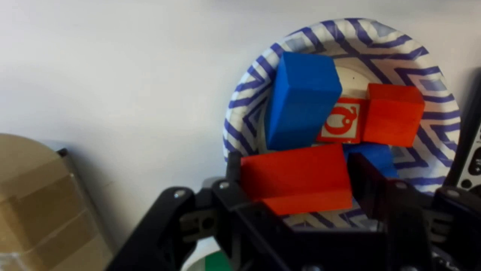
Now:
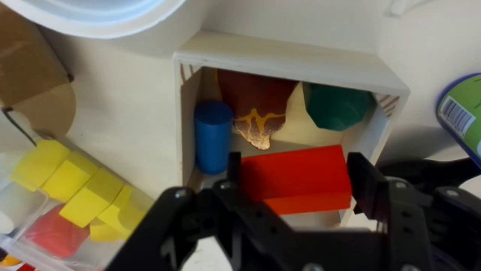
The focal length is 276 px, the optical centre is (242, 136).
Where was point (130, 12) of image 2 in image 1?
out of view
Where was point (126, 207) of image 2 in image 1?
out of view
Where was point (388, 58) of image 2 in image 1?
out of view
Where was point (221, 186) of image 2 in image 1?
on the gripper
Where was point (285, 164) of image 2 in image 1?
moved
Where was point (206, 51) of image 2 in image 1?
out of view
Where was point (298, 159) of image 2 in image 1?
moved
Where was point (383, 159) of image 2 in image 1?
out of view
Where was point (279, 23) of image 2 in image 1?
out of view
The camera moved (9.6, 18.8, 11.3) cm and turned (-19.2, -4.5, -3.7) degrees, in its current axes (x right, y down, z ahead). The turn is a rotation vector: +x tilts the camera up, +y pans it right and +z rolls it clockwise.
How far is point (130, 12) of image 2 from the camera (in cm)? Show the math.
In image 1: out of view, so can't triangulate
Depth by eye ≈ 14.9 cm
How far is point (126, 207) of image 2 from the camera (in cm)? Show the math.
In image 1: out of view, so can't triangulate
Depth by eye ≈ 27.4 cm
